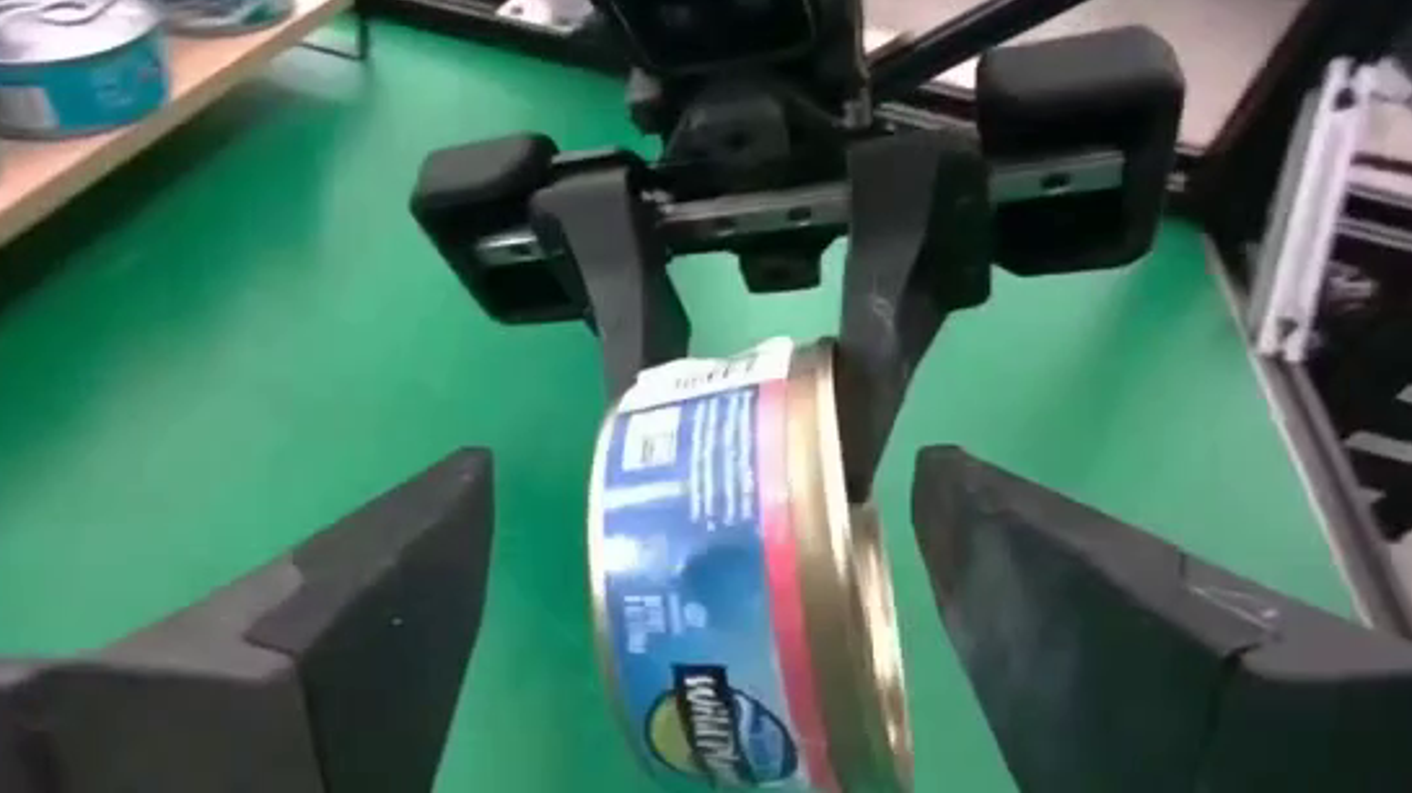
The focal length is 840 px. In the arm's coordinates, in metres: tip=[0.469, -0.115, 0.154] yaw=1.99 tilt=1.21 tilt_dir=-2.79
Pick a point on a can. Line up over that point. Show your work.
Can: at (742, 574)
Where the gripper would land: (660, 618)
Offset right in the image ≈ 0.011 m
Offset up in the image ≈ 0.003 m
Image right, in the arm's axes = (cos(yaw), sin(yaw)) = (cos(1.99), sin(1.99)) = (-0.407, 0.913)
Image up, in the arm's axes = (-sin(yaw), cos(yaw)) = (-0.913, -0.407)
Move = offset right · image right + offset up · image up = 0.011 · (-0.407, 0.913) + 0.003 · (-0.913, -0.407) = (-0.007, 0.009) m
Target = tip + move = (0.469, -0.115) + (-0.007, 0.009) = (0.462, -0.106) m
Length of the move = √((-0.007)² + 0.009²) = 0.011 m
Lined up before moving (within 0.02 m)? 0.011 < 0.02, so yes
